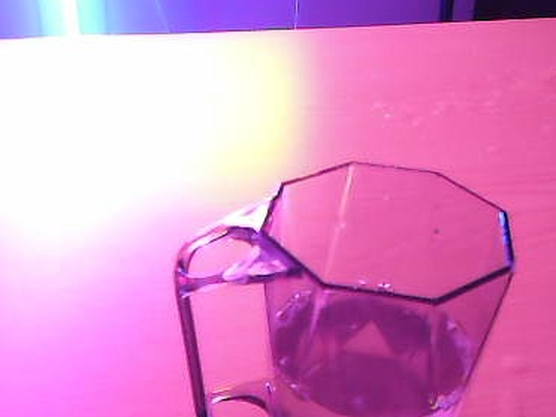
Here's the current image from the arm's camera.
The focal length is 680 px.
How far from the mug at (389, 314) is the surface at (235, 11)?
roughly 70.0 in
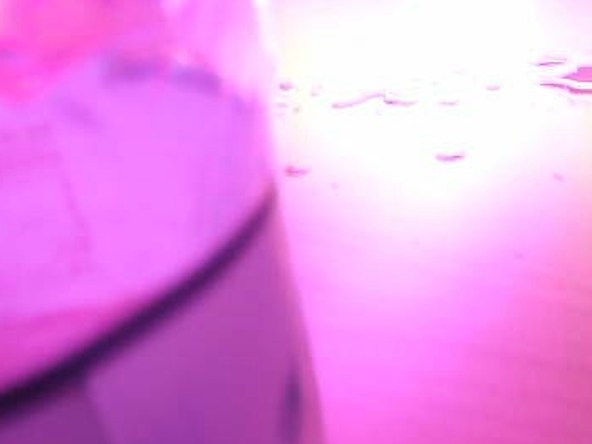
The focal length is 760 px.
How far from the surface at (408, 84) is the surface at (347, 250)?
roughly 6.1 in
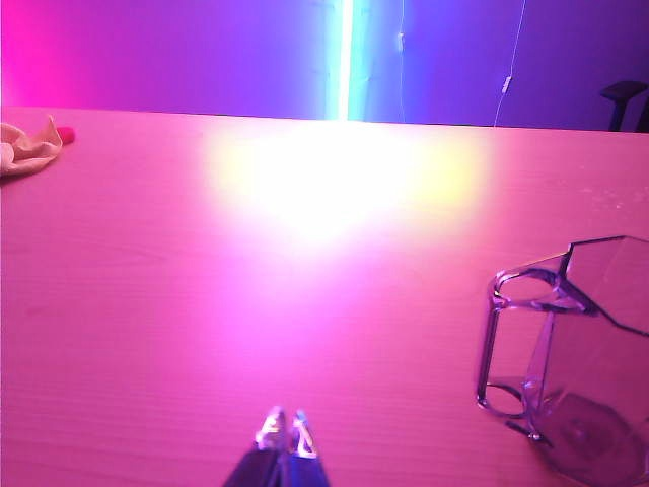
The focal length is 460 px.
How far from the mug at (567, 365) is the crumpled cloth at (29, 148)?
roughly 22.7 in
